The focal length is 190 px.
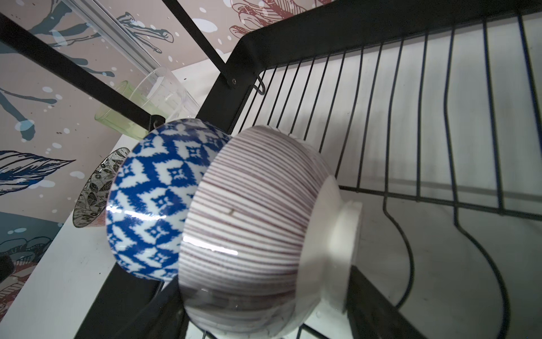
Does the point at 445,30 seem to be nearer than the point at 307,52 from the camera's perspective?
Yes

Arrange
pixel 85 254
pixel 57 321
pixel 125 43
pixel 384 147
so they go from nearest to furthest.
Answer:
pixel 384 147 < pixel 57 321 < pixel 85 254 < pixel 125 43

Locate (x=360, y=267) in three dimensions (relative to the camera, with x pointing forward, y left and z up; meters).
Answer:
(0.132, -0.063, -0.066)

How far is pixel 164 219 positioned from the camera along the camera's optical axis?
10.0cm

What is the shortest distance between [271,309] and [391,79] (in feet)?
0.656

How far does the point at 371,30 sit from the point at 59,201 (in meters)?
0.709

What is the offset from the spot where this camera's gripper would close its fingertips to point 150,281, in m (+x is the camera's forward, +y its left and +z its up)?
(0.082, 0.111, -0.050)

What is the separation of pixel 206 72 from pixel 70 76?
0.333 meters

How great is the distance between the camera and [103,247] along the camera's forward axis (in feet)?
1.018

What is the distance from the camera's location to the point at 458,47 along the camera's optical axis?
159 mm

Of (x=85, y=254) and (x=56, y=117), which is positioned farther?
(x=56, y=117)

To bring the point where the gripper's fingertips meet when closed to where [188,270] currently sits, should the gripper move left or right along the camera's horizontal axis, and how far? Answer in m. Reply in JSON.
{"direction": "left", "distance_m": 0.029}

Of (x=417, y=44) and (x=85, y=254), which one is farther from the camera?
(x=85, y=254)

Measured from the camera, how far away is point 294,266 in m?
0.070

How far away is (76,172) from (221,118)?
0.518m

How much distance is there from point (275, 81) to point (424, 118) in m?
0.170

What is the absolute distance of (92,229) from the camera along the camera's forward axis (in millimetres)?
355

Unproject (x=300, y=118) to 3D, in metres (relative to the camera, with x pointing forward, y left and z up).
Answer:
(0.210, -0.034, 0.050)

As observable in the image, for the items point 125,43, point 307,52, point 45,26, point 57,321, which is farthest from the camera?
point 125,43

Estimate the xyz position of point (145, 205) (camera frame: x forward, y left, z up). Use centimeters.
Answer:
(10.0, 6.5, -1.9)

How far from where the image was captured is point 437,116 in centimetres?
14.4

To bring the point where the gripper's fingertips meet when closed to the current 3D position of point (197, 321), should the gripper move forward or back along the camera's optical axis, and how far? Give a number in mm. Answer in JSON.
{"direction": "back", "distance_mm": 19}

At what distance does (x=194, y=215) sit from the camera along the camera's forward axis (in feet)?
0.227

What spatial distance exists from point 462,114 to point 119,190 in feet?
0.749

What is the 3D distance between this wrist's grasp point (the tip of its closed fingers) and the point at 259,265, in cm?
3.3

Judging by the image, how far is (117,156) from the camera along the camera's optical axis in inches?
12.43

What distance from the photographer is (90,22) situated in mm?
477
